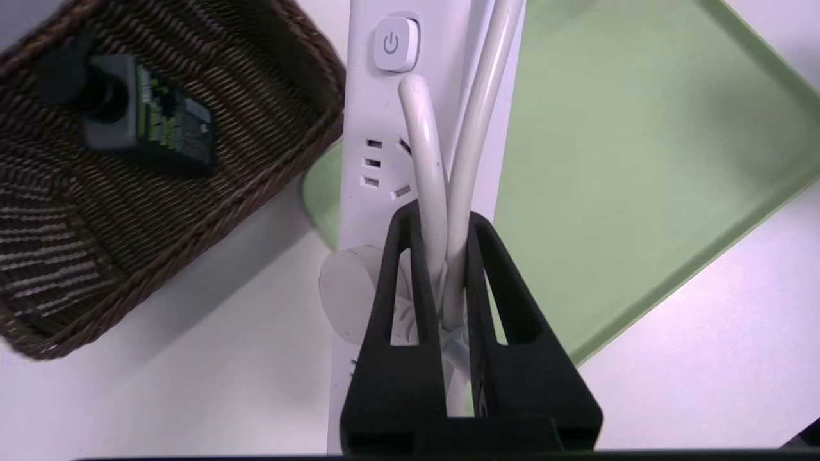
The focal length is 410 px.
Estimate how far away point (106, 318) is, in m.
0.280
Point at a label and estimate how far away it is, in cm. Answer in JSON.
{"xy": [175, 120], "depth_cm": 31.0}
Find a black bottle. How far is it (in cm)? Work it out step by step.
Pixel: (146, 123)
Edges: (103, 152), (156, 72)
Size in the image = √((156 - 103)² + (152 - 72)²) = 96 px
True size ≈ 6.7 cm
Distance = focal length · true size / size in the image = 410 · 6.7 / 96 = 28.6 cm
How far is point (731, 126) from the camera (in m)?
0.338
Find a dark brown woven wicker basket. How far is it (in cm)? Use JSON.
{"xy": [109, 225], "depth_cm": 37.5}
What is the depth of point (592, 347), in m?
0.332
